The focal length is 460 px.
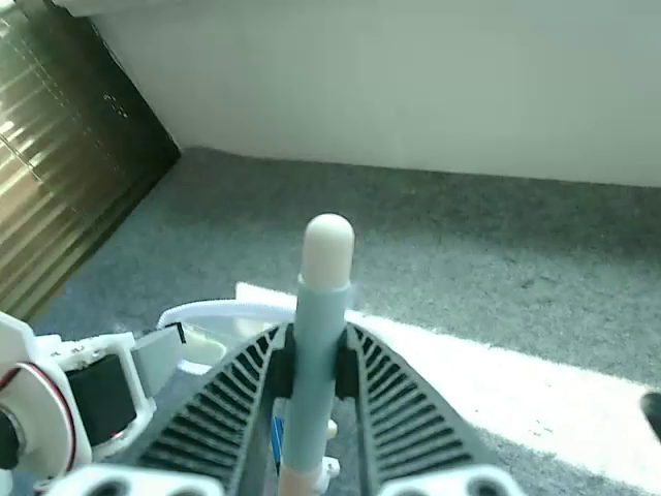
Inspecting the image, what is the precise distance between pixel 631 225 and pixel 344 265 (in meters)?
0.429

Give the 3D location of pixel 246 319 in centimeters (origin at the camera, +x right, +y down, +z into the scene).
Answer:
(-6.0, 4.4, 28.9)

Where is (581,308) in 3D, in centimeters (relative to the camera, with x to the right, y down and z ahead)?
(21.0, 5.3, 41.0)

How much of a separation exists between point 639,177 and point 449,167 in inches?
7.62

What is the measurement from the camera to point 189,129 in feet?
2.437

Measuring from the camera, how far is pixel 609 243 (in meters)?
0.440

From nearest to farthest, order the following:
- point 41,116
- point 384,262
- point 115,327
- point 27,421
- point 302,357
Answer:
point 302,357 → point 27,421 → point 384,262 → point 115,327 → point 41,116

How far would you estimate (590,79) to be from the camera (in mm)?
411

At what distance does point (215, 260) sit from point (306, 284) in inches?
19.95

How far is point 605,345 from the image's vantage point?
0.383 meters

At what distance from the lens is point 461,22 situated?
42.0cm

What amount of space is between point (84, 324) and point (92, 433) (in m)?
0.460

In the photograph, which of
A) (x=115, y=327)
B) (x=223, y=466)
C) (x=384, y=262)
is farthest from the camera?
(x=115, y=327)

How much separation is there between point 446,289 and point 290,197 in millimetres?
264

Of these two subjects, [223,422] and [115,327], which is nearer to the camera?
[223,422]

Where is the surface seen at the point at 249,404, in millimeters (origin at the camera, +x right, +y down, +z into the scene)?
(-19, 32, 96)

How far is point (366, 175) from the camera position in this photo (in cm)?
61.0

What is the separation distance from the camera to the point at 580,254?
0.442 meters

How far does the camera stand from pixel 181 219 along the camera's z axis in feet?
2.217

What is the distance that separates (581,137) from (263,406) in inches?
18.10

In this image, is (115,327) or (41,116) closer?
(115,327)

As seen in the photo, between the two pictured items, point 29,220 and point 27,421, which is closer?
point 27,421

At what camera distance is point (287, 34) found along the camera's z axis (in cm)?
51.5
